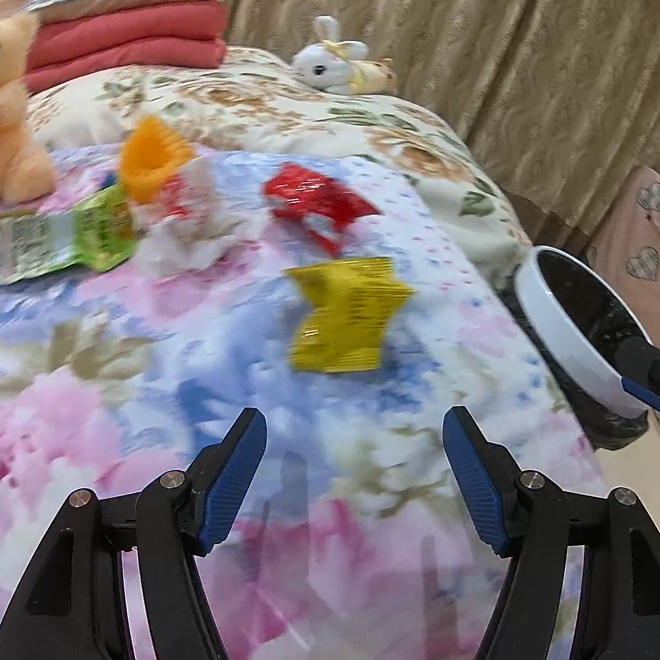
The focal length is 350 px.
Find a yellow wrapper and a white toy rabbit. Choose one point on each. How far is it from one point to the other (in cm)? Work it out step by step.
Yellow wrapper: pixel (349, 315), depth: about 16.6 cm
White toy rabbit: pixel (332, 62), depth: about 61.6 cm
Difference in the image plane: about 59.3 cm
Depth difference = 61.6 - 16.6 = 45.0 cm
Distance = sqrt(difference in the image plane^2 + depth difference^2) = sqrt(59.3^2 + 45.0^2) = 74.4 cm
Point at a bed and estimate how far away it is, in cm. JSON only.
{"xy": [90, 404], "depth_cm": 12.4}
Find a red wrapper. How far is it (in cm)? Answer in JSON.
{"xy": [312, 204], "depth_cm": 23.5}
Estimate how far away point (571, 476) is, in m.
0.17
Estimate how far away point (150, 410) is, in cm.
13.5
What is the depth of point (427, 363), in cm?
20.7
